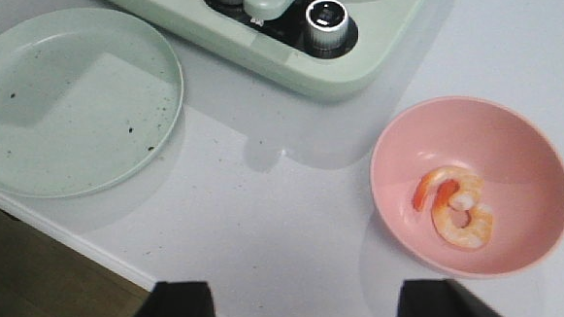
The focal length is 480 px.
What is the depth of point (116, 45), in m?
0.432
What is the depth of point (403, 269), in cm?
35.7
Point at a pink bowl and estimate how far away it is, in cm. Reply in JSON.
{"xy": [480, 135], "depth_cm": 36.4}
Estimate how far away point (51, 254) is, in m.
1.136
